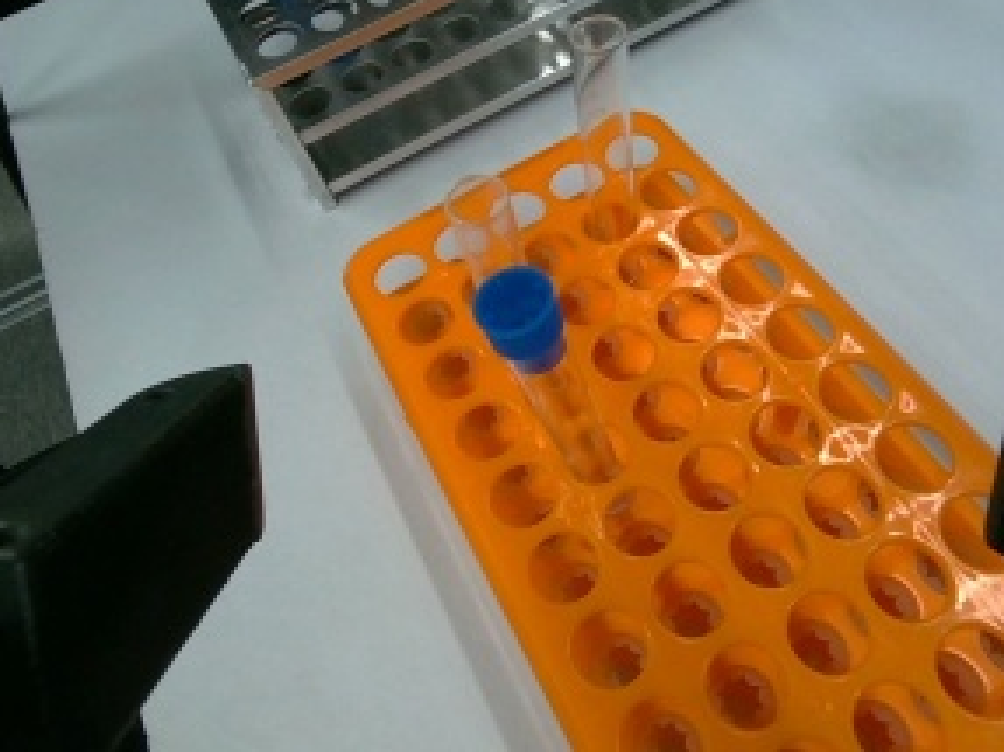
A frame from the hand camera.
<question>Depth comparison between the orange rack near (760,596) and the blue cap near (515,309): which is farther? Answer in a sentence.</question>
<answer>When the orange rack near (760,596) and the blue cap near (515,309) are compared by camera distance, the farther is the orange rack.</answer>
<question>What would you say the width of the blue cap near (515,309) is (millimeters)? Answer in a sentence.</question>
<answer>The width of the blue cap near (515,309) is 15 millimeters.</answer>
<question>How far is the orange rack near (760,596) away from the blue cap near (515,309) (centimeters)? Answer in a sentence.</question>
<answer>The distance from the orange rack near (760,596) to the blue cap near (515,309) is 9.4 centimeters.</answer>
